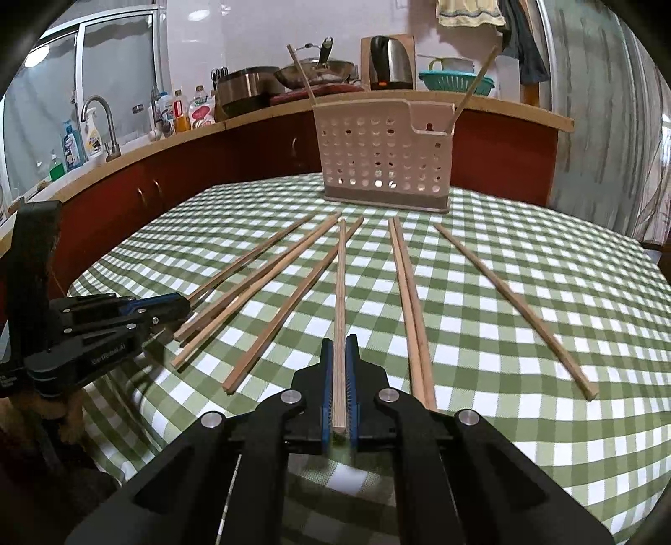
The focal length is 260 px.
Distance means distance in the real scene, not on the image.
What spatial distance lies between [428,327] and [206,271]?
0.724 ft

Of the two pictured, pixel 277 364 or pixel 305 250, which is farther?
pixel 305 250

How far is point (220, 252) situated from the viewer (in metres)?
0.282

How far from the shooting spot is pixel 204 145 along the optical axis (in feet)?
2.465

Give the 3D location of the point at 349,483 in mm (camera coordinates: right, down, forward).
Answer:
(6, 92, 91)

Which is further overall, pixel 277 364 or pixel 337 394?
pixel 277 364

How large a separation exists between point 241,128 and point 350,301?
0.901 meters

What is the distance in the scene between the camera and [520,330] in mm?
147

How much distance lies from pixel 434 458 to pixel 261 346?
0.132m

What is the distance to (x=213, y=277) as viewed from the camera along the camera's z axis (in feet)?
0.753

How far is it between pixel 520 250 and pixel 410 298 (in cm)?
15.7

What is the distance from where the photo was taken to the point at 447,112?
25.7 centimetres

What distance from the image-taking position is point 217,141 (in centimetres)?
79.3

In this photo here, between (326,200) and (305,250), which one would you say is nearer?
(305,250)

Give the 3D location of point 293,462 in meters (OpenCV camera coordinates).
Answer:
(-0.021, 0.087, 0.102)

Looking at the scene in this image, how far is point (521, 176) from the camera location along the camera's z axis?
1.620ft

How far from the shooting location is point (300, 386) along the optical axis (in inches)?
3.33

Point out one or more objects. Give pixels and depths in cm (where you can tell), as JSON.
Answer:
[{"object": "sink tap", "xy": [113, 138]}, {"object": "curved wooden counter", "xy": [235, 122], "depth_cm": 76.1}, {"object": "kettle", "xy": [388, 63]}]
